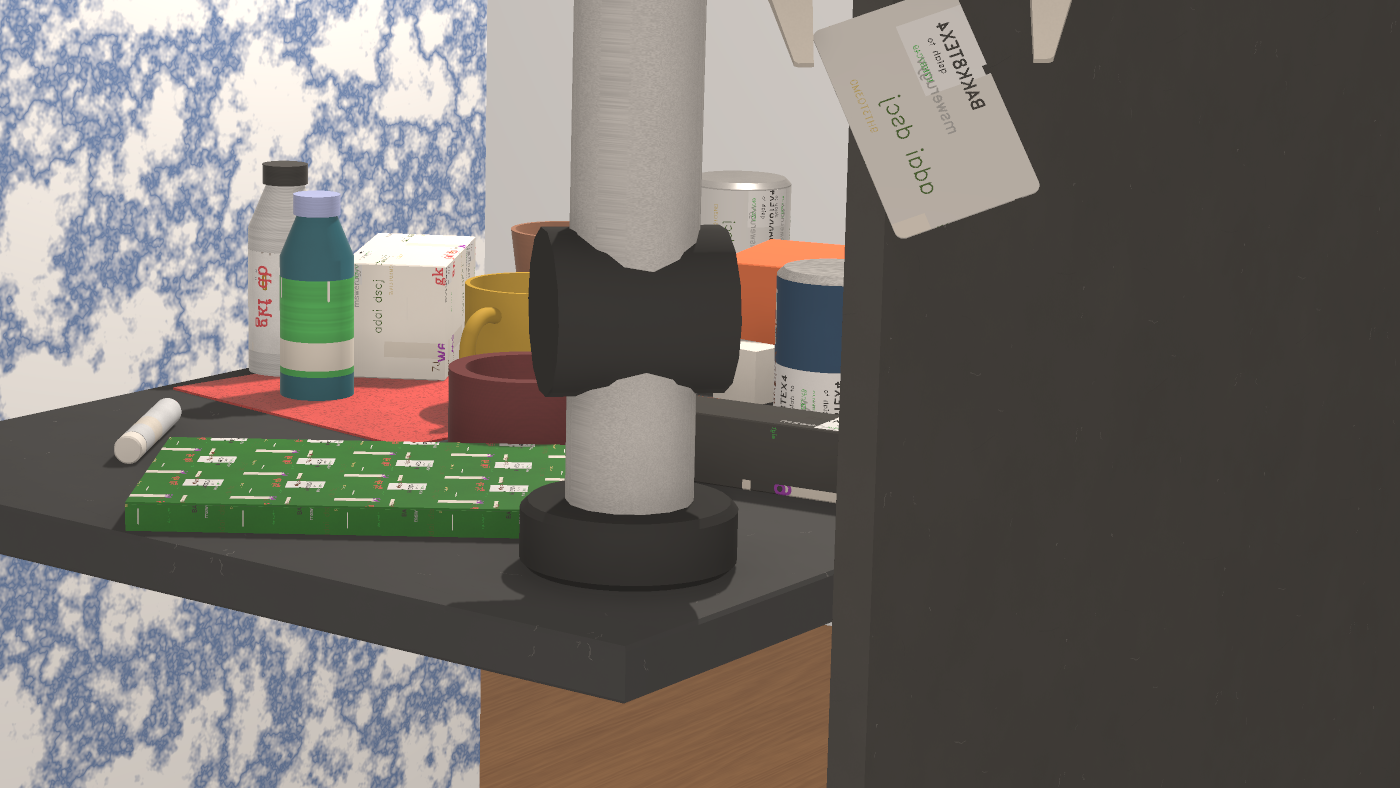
The depth of the box at 410,304 is 208 centimeters.
Looking through the camera, the card at 925,114 is about 112 centimeters away.
The camera is separated from the spot at 837,640 by 141 centimeters.
